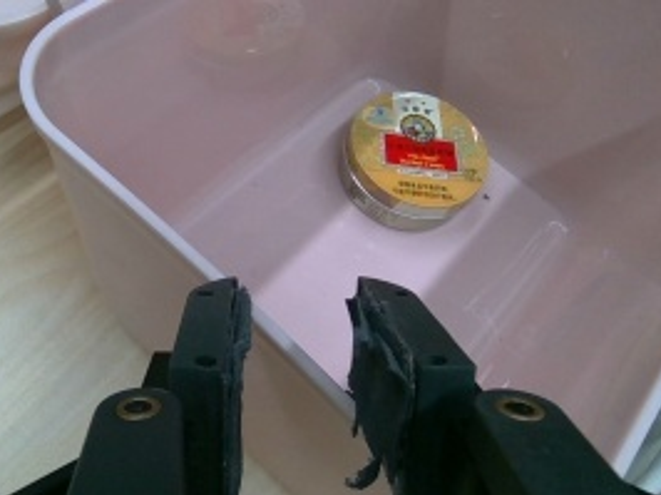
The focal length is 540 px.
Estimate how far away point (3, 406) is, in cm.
21.6
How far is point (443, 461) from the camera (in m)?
0.077
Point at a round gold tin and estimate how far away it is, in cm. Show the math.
Position in the image: (413, 150)
Edge pixels: (359, 110), (458, 208)
Size in pixels = √((458 − 359)² + (208 − 110)²) = 139 px
Actual size ≈ 6.8 cm
Distance from the camera = focal length × actual size / size in pixels = 540 × 6.8 / 139 = 26.4 cm
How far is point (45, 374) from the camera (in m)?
0.223
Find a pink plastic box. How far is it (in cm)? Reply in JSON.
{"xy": [192, 95], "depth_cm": 19.7}
